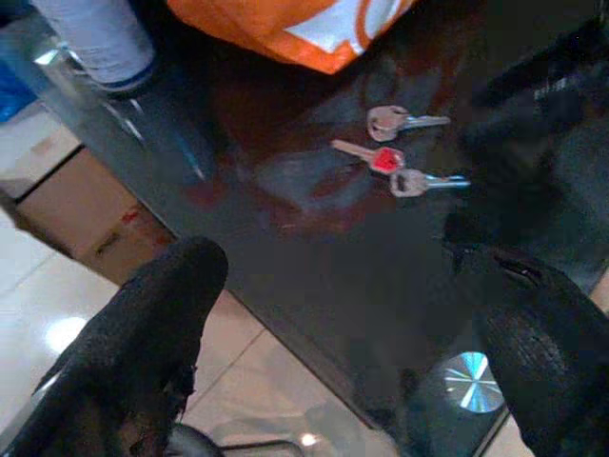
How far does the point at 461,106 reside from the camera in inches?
10.40

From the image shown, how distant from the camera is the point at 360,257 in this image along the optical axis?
0.230 m

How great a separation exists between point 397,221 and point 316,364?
97 millimetres

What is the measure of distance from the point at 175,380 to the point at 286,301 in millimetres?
154

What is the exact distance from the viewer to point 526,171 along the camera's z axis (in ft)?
0.783

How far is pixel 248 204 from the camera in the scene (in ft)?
0.840

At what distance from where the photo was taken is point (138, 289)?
0.068 m

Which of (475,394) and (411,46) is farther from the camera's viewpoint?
(411,46)

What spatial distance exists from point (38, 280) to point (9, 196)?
30.8 cm

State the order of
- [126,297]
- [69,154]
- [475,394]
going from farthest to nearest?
1. [69,154]
2. [475,394]
3. [126,297]

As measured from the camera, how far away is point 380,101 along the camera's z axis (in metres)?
0.276

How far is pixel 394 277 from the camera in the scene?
22.3 centimetres

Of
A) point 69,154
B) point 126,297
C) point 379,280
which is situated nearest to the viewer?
point 126,297

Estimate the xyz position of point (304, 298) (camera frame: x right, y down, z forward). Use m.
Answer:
(-0.002, 0.041, 0.224)

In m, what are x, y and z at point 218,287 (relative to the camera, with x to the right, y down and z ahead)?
(-0.022, 0.015, 0.094)

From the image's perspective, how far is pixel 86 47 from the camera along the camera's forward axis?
0.289 meters

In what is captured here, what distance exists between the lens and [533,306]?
2.83 inches

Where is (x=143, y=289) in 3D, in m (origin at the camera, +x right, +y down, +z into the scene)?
(-0.030, 0.011, 0.068)

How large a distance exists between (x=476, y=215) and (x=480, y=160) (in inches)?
1.56

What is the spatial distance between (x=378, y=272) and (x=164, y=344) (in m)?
0.171

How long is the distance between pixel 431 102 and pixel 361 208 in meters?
0.097

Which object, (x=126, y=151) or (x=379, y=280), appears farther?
(x=126, y=151)

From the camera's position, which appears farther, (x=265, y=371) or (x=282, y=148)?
(x=265, y=371)
